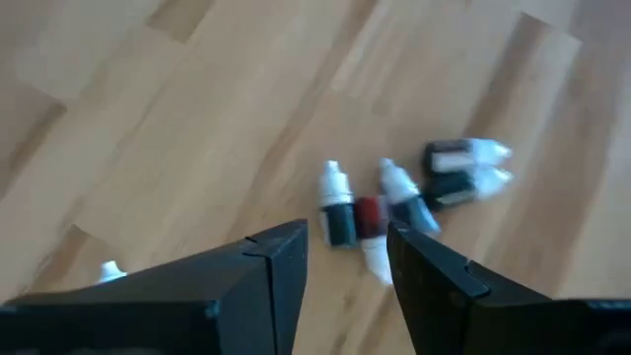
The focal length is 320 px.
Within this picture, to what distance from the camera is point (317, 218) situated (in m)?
0.179

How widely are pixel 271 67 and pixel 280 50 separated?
12 millimetres

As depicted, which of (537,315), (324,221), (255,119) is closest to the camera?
(537,315)

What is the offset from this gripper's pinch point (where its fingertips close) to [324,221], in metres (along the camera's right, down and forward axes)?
(-0.009, 0.005, 0.058)

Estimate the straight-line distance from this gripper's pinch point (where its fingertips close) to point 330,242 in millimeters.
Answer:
56

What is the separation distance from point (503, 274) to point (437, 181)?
6.6 cm

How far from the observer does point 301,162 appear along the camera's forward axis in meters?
0.185

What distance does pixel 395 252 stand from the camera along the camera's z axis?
3.72 inches

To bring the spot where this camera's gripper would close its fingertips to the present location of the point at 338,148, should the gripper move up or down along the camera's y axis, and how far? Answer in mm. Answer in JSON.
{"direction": "up", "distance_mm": 35}

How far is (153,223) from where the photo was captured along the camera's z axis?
175mm

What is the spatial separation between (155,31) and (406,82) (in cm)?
15.8

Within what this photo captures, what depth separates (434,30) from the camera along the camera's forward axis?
0.204m

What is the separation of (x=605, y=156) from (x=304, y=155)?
184 millimetres

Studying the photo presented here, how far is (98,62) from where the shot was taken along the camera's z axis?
0.189 m

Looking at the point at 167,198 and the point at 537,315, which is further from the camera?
the point at 167,198

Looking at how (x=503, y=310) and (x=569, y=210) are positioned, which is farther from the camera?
(x=569, y=210)

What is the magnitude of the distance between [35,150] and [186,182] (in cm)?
8.8

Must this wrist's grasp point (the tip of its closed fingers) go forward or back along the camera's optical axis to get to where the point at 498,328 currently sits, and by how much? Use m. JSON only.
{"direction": "back", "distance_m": 0.059}

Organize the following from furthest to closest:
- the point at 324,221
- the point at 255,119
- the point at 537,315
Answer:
the point at 255,119, the point at 324,221, the point at 537,315

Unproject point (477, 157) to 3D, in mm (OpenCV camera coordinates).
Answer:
(85, -11, 174)

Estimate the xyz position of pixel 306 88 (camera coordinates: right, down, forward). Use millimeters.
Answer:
(-9, -54, 193)

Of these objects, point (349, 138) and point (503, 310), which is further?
point (349, 138)

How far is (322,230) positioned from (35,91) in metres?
0.186

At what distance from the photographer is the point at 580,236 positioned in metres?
0.184

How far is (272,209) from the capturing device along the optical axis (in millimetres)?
179

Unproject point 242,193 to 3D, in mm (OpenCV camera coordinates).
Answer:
(-45, 9, 180)

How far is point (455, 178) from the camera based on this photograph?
17.2 cm
